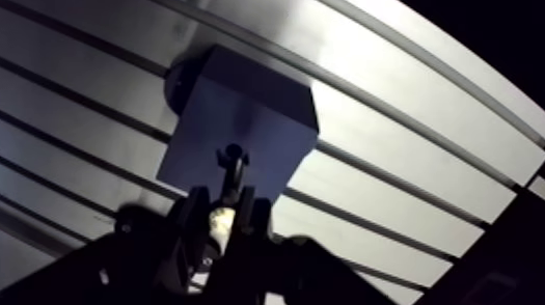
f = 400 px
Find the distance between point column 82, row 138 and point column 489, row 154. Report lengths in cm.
Around 34.5 centimeters.
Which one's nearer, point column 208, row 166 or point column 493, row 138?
Point column 208, row 166.
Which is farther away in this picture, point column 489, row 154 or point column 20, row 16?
Point column 489, row 154.
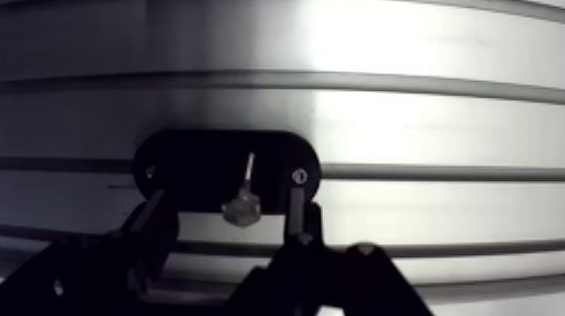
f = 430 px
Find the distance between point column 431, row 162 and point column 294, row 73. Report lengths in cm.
Around 9.1 centimeters.
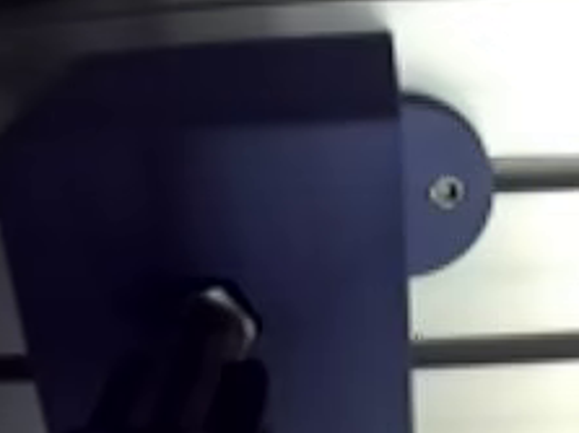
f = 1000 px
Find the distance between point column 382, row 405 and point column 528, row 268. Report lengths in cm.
Around 7.9 centimeters.
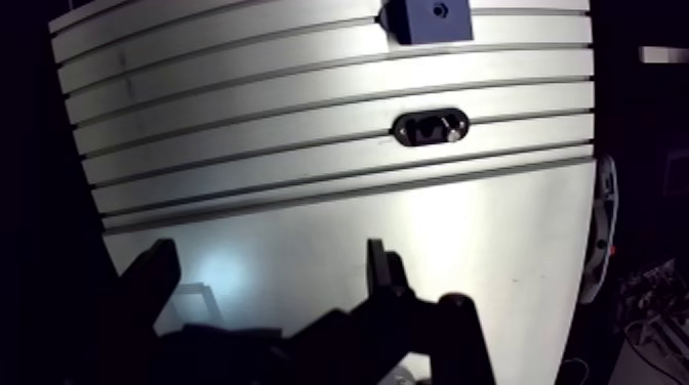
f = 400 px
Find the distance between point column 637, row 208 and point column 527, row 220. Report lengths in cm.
Around 166.3 centimeters.
